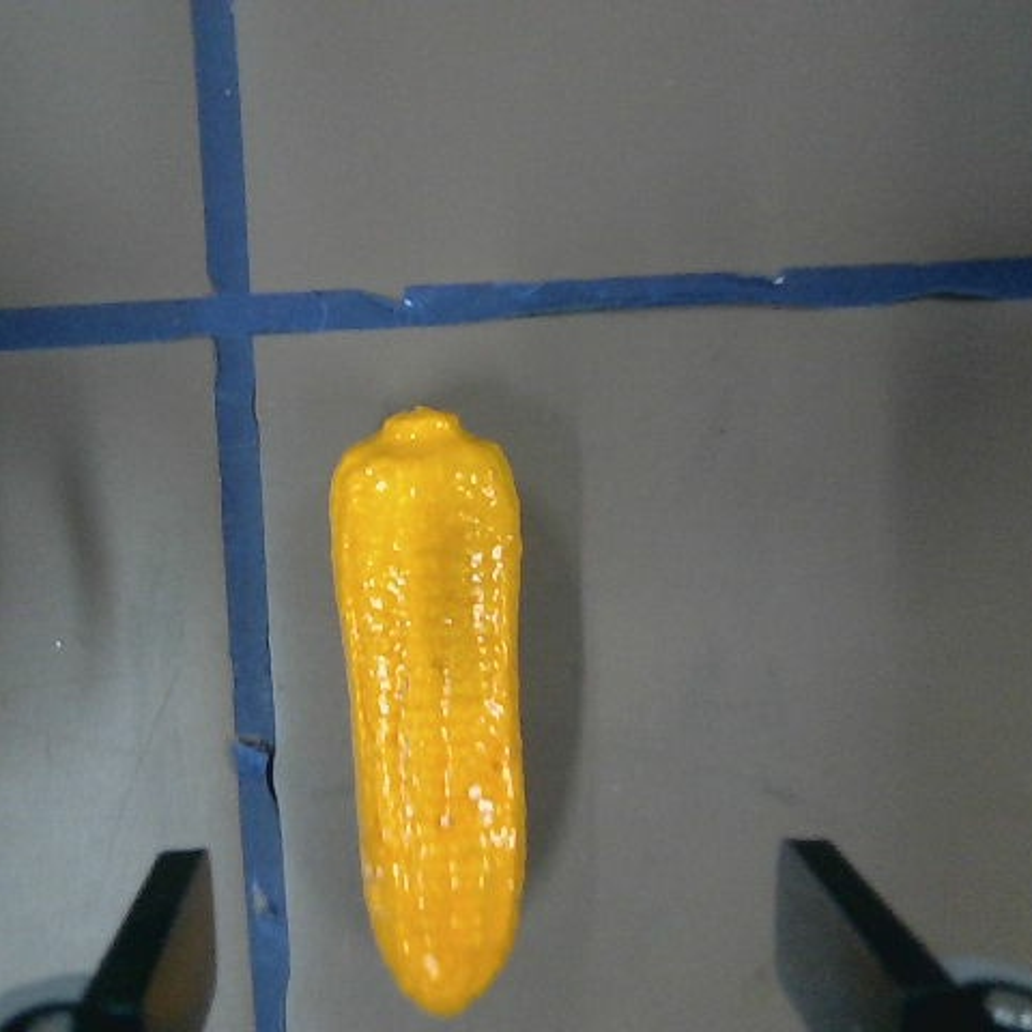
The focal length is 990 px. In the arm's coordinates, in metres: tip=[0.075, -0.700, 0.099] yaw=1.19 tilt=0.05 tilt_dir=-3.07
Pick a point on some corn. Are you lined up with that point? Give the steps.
Corn: at (433, 734)
Going straight down, the gripper lands at: (478, 783)
Offset right in the picture ≈ -0.010 m
Offset up in the picture ≈ 0.011 m
Picture right, in the arm's axes = (cos(yaw), sin(yaw)) = (cos(1.19), sin(1.19)) = (0.372, 0.928)
Picture up, in the arm's axes = (-sin(yaw), cos(yaw)) = (-0.928, 0.372)
Move = offset right × picture right + offset up × picture up = -0.010 × (0.372, 0.928) + 0.011 × (-0.928, 0.372) = (-0.014, -0.005) m
Goal = tip + move = (0.075, -0.700) + (-0.014, -0.005) = (0.061, -0.705) m
Length of the move = √((-0.014)² + (-0.005)²) = 0.015 m
Lined up (within 0.02 m)? 0.015 < 0.02, so yes
